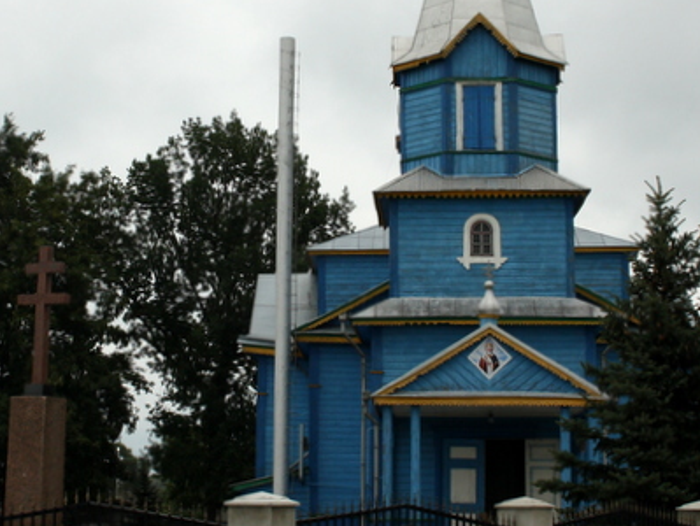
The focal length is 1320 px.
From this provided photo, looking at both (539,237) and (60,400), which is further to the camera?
(539,237)

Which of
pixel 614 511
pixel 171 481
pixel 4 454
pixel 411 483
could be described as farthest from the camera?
pixel 171 481

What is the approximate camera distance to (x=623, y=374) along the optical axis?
1551cm

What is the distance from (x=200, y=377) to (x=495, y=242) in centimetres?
1898

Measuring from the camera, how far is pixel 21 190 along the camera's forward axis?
1377 inches

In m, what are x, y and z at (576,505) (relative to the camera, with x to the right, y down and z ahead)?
(2.68, 2.87, 15.69)

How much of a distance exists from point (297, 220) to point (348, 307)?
1566cm

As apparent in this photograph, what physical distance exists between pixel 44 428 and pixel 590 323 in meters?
11.1

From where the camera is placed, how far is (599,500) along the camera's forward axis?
608 inches

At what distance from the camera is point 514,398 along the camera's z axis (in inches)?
875

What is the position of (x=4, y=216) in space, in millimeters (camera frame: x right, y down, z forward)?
(-9169, -1250, 35536)

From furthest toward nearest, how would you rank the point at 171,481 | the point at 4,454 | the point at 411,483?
the point at 171,481 → the point at 4,454 → the point at 411,483

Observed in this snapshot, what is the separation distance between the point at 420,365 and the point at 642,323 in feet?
25.9

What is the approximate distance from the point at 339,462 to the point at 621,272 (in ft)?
23.6

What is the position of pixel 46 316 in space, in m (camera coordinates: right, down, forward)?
(-3.97, 0.69, 17.56)

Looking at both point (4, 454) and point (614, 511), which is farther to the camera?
point (4, 454)

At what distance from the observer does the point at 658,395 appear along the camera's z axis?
1529cm

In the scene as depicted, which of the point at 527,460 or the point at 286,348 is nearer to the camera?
the point at 286,348

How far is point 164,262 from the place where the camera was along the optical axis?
4329 centimetres

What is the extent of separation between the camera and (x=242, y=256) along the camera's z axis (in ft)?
137

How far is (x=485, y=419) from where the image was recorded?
2464 cm

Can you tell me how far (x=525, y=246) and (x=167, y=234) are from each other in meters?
20.6

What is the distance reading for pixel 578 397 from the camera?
2223 centimetres
